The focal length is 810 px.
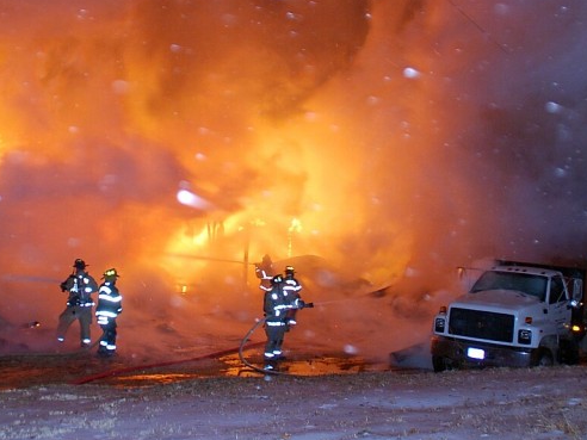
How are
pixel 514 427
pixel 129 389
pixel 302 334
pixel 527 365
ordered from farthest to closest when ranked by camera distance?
pixel 302 334, pixel 527 365, pixel 129 389, pixel 514 427

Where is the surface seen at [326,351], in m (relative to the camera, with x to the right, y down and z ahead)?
(0.65, 2.75, 17.45)

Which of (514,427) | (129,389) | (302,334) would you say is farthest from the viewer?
(302,334)

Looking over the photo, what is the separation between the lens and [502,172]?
2448 centimetres

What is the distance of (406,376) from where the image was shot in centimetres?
1154

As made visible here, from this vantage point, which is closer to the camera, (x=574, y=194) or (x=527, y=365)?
(x=527, y=365)

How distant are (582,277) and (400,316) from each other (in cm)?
685

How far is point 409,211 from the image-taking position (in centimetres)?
2697

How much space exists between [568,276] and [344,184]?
1509 cm

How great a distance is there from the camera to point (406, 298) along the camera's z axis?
72.9ft

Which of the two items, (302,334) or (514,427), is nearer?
(514,427)

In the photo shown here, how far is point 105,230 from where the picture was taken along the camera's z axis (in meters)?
22.7

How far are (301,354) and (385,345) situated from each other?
9.01ft

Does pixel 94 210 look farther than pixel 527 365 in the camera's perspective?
Yes

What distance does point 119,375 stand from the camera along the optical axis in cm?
1262

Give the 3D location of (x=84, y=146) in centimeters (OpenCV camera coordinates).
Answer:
(-614, -217, 2316)

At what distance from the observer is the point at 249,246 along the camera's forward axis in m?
29.3

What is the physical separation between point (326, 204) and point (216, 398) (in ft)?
70.3

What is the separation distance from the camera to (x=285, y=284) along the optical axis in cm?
1335

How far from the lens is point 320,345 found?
1845 cm

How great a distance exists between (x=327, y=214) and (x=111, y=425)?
2334 centimetres

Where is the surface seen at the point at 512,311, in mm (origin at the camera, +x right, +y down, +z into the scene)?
(3338, 1407, 13200)

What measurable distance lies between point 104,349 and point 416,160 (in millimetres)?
15125
